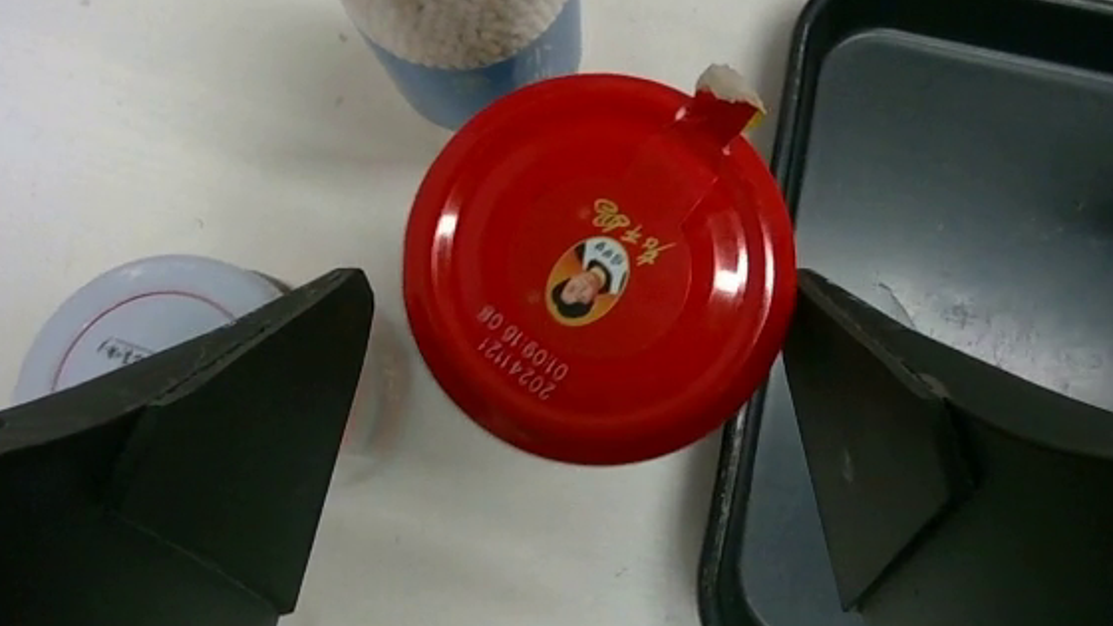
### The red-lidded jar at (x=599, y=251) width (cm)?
6 cm

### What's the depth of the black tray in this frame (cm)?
27 cm

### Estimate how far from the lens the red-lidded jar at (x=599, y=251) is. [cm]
13 cm

